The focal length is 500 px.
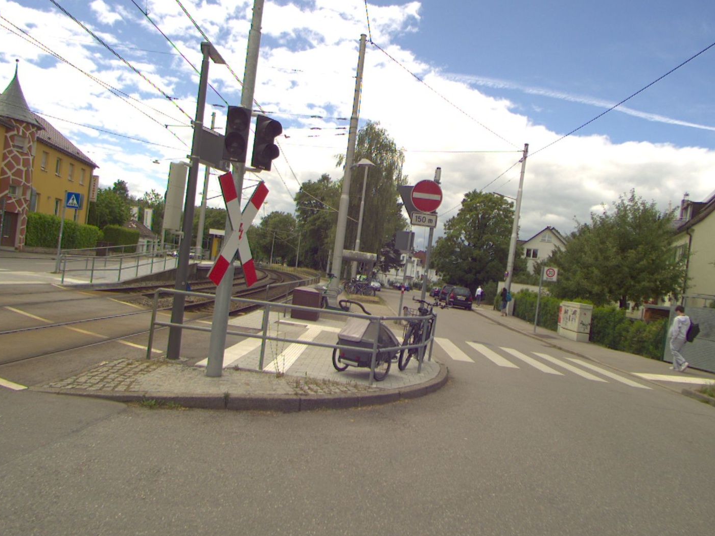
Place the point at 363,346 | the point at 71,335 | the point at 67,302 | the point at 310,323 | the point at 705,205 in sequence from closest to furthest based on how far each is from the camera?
the point at 363,346
the point at 71,335
the point at 67,302
the point at 310,323
the point at 705,205

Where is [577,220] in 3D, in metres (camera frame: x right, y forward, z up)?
(13.00, 29.52, 2.66)

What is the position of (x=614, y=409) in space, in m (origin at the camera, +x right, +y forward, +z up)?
(4.19, 8.09, -2.21)

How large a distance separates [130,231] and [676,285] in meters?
50.8

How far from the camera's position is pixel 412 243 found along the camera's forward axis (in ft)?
53.4

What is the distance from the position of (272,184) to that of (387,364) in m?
2.86

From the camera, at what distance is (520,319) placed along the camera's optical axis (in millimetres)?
30856

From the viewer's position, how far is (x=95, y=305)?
1220 cm

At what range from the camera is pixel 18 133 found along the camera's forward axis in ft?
108

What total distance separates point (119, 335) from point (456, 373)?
5.93 m

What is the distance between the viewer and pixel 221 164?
7.48 meters

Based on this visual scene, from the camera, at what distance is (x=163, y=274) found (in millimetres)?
24640

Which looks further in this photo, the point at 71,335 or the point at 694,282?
the point at 694,282

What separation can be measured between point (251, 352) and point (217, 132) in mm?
3264

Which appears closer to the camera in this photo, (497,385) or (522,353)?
(497,385)

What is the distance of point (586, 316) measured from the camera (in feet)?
66.5

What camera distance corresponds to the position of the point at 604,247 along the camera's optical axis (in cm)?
2712

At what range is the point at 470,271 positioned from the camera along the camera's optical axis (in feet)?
199

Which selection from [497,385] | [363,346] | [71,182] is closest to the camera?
[363,346]

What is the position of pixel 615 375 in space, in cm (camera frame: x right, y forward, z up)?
(651, 1254, -261)

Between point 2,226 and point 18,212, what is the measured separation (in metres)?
4.70

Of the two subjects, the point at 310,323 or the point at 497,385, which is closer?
the point at 497,385

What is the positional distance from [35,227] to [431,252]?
137 feet
